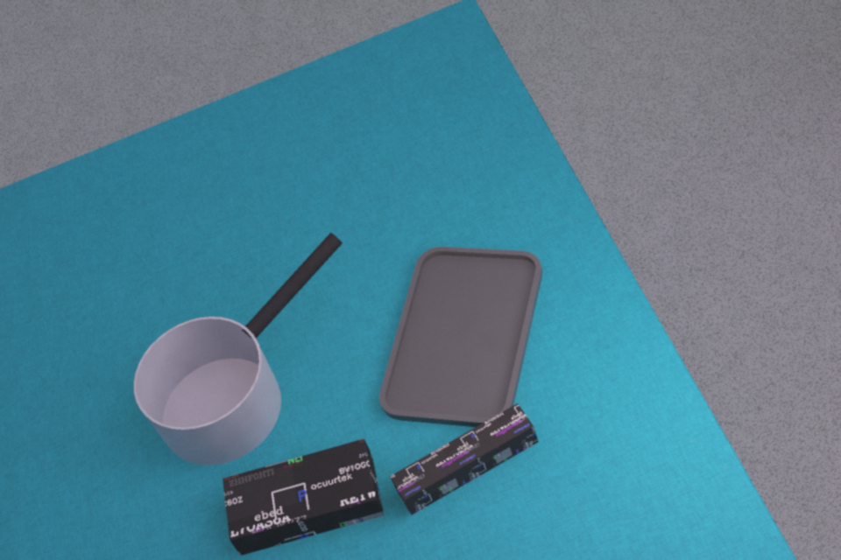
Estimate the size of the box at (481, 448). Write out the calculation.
Real span ≈ 18.0 cm
Opposite edges: (400, 495), (529, 421)
Span in pixels = √((529 − 400)² + (495 − 421)²) = 149 px
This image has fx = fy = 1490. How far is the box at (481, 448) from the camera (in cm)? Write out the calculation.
Depth = focal length × real span / span in pixels = 1490 × 18.0 / 149 = 180.0 cm
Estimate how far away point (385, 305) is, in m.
2.009
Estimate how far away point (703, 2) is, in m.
3.185
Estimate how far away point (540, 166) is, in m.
2.096
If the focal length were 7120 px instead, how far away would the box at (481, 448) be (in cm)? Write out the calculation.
Depth = focal length × real span / span in pixels = 7120 × 18.0 / 149 = 860.1 cm
